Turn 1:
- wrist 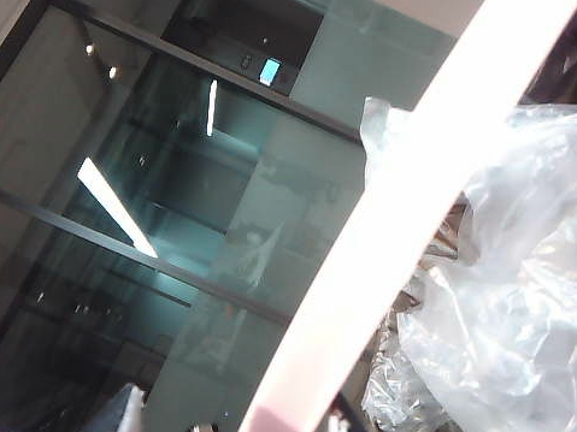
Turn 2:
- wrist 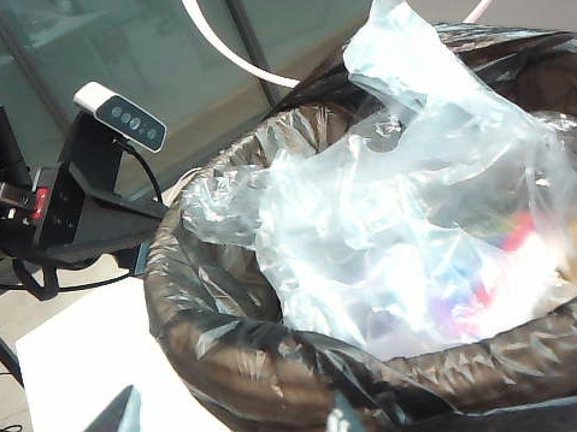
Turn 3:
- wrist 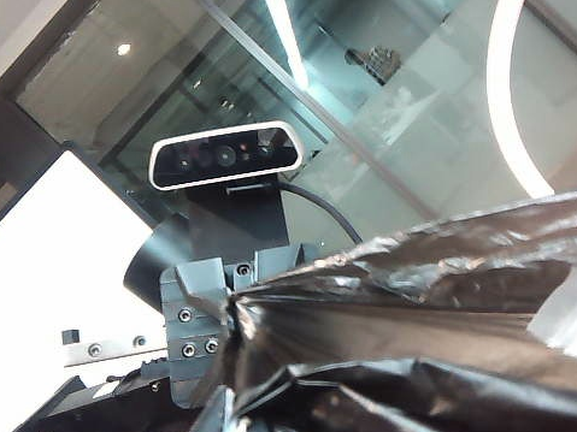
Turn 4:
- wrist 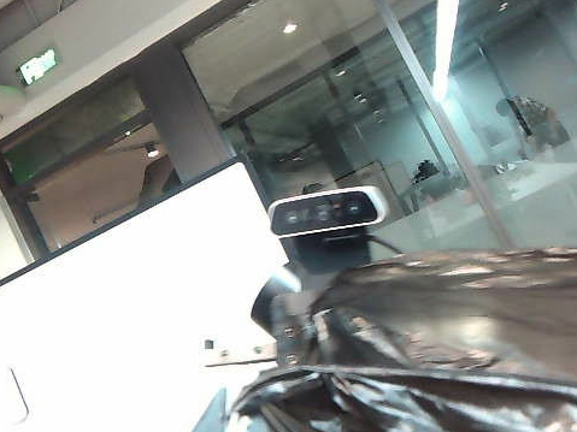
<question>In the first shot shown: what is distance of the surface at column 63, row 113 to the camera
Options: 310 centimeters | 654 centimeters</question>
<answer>310 centimeters</answer>
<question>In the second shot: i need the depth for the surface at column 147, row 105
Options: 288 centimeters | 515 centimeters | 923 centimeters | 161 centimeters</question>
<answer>288 centimeters</answer>
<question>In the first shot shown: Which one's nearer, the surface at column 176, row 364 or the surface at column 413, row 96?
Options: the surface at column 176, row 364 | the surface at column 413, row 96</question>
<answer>the surface at column 176, row 364</answer>
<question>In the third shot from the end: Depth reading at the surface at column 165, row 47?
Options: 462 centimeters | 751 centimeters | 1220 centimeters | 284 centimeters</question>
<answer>284 centimeters</answer>
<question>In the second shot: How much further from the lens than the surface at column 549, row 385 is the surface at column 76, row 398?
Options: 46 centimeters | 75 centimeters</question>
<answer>46 centimeters</answer>
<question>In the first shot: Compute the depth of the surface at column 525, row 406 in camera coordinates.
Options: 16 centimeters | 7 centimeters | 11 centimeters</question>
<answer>16 centimeters</answer>
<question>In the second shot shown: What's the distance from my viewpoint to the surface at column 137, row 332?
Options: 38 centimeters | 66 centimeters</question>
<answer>66 centimeters</answer>
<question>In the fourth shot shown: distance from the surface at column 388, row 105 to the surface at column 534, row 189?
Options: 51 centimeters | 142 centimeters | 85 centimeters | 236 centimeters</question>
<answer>85 centimeters</answer>
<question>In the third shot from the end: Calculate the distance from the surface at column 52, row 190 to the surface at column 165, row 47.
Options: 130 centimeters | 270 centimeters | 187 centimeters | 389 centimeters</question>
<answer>270 centimeters</answer>
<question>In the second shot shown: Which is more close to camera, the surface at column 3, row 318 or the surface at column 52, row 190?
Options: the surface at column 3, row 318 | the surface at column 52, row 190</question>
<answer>the surface at column 52, row 190</answer>
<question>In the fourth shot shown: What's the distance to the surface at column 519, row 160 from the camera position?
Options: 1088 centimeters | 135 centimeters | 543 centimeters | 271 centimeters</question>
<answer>271 centimeters</answer>
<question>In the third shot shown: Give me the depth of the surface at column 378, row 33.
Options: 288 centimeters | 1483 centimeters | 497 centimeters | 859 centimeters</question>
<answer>288 centimeters</answer>
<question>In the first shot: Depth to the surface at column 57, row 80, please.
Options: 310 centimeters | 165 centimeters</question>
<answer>310 centimeters</answer>
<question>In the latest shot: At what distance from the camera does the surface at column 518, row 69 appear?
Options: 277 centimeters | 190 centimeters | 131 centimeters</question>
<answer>277 centimeters</answer>
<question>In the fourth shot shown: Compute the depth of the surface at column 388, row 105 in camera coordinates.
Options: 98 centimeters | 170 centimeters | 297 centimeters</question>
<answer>297 centimeters</answer>
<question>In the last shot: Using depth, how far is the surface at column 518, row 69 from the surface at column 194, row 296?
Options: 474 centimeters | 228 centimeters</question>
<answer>228 centimeters</answer>
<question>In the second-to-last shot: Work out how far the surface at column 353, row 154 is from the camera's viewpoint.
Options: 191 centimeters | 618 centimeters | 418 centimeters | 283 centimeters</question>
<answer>283 centimeters</answer>
